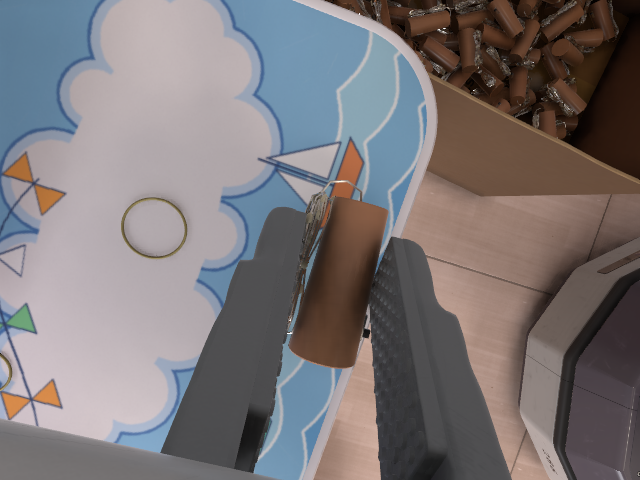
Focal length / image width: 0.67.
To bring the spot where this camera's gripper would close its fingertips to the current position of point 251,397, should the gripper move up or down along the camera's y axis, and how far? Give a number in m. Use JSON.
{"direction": "down", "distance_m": 0.027}

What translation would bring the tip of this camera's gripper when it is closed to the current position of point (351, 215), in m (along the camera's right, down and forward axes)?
(0.002, -0.004, -0.019)

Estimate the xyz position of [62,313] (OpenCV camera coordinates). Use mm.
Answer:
(-115, 33, 196)

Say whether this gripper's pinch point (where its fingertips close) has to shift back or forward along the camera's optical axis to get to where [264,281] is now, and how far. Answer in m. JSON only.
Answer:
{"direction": "back", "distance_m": 0.054}

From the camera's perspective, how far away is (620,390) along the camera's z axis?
0.609 metres

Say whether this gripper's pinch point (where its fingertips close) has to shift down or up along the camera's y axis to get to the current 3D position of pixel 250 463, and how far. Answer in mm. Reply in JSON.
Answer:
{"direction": "down", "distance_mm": 40}

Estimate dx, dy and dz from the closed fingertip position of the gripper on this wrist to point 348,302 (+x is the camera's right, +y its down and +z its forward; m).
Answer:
(0.002, 0.021, -0.019)

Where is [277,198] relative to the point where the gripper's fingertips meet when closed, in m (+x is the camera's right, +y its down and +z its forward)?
(-0.026, -0.016, 0.051)

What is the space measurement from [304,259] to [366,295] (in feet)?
0.071

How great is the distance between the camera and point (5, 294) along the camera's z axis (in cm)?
19.4

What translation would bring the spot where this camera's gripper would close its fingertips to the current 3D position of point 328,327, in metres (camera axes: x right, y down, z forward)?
(-0.004, 0.028, -0.020)

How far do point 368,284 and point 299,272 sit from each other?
2.1 cm

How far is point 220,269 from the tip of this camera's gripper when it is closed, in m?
0.075

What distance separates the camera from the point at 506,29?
1.741ft

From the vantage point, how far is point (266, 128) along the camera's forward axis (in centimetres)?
19.4

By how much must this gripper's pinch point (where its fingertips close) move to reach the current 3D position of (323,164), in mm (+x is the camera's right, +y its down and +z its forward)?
(-5, -31, 51)

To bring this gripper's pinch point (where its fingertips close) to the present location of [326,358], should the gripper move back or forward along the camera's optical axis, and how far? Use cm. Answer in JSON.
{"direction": "back", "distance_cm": 2.0}

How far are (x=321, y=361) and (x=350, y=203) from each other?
0.047 meters

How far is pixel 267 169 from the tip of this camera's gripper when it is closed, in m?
0.065

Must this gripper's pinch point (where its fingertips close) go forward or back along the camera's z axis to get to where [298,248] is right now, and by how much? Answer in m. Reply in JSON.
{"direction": "back", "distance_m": 0.037}
